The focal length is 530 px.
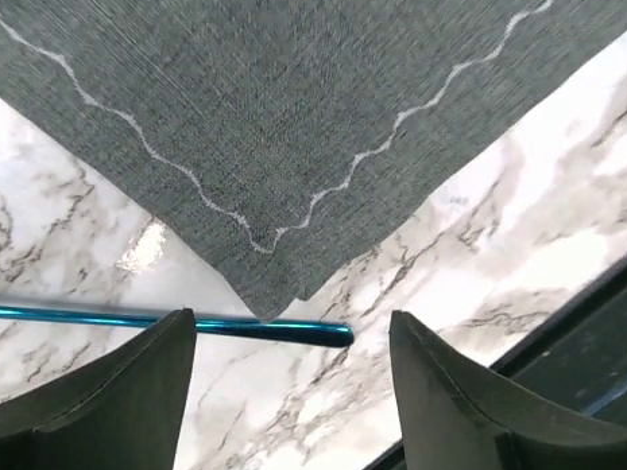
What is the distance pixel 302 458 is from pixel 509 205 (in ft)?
0.510

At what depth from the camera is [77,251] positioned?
180 mm

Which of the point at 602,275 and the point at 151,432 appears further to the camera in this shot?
the point at 602,275

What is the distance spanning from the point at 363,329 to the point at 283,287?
4.3cm

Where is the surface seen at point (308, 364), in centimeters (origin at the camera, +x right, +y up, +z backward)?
(-0.2, -5.6, -22.8)

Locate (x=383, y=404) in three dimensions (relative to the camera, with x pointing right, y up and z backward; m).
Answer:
(0.034, -0.082, -0.251)

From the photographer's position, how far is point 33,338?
0.192m

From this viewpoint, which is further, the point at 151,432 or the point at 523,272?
the point at 523,272

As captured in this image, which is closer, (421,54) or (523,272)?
(421,54)

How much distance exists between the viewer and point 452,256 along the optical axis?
0.216 meters

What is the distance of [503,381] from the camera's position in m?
0.093

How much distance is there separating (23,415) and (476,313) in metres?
0.197

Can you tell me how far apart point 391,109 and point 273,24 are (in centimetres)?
4.8

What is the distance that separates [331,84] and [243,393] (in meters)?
0.136

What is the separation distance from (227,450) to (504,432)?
8.06 inches

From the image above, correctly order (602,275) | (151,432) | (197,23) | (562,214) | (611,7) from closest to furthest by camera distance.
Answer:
(151,432)
(197,23)
(611,7)
(562,214)
(602,275)

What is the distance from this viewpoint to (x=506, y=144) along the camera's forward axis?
0.643 ft

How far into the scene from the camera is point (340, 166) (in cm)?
18.5

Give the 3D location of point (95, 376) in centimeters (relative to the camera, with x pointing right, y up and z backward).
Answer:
(-3.9, -2.5, -9.3)

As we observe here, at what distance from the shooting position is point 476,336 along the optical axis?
0.792 ft

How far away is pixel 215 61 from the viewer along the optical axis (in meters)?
0.160

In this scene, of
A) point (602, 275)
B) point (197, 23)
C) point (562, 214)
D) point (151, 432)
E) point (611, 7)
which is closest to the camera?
point (151, 432)

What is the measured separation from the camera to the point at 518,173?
0.203 m
